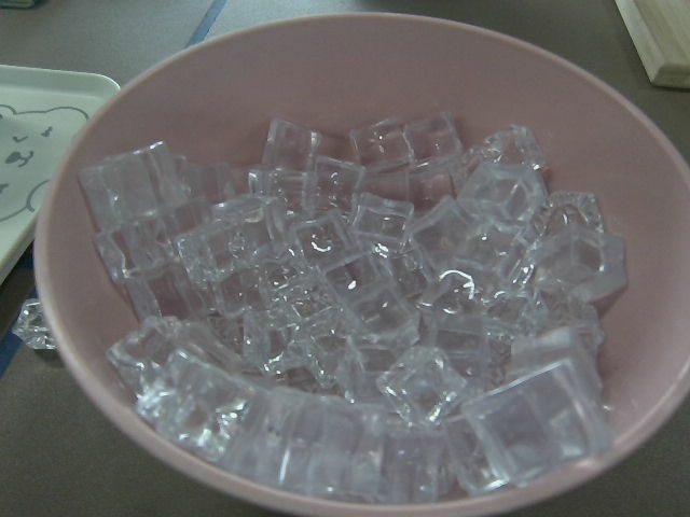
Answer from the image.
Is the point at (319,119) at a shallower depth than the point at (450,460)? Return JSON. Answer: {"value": false}
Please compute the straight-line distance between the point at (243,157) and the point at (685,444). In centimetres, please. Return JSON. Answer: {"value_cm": 22.5}
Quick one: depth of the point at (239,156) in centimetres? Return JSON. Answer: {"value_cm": 23.1}
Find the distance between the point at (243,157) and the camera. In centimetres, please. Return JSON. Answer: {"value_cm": 23.3}
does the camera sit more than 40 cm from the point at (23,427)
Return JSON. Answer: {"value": false}
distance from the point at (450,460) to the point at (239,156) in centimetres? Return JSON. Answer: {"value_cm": 16.4}
